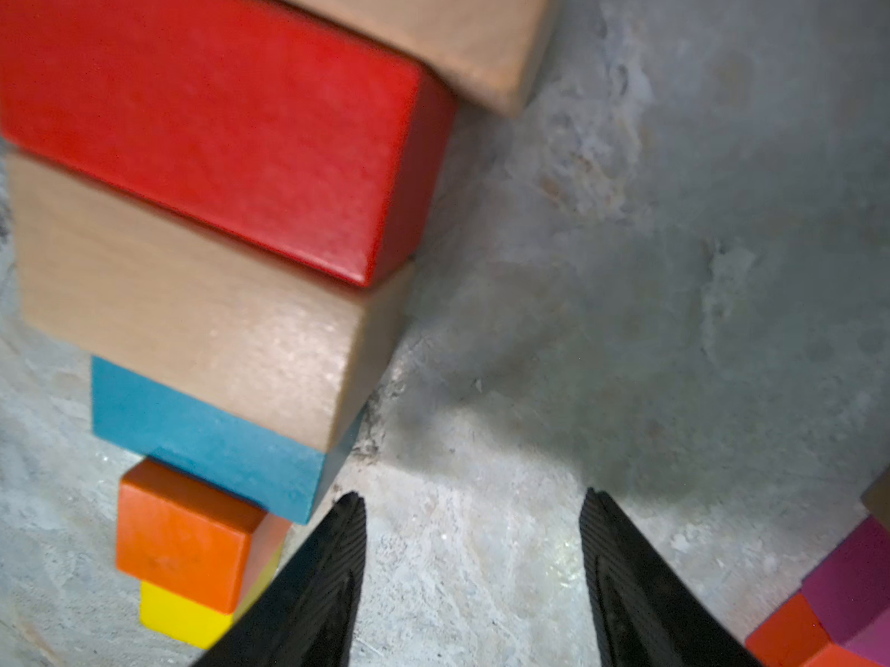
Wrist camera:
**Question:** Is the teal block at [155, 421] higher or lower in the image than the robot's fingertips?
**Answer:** higher

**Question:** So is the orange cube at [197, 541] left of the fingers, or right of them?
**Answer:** left

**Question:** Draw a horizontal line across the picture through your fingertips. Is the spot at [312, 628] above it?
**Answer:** no

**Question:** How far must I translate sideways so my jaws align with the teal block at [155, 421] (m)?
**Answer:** left by 0.06

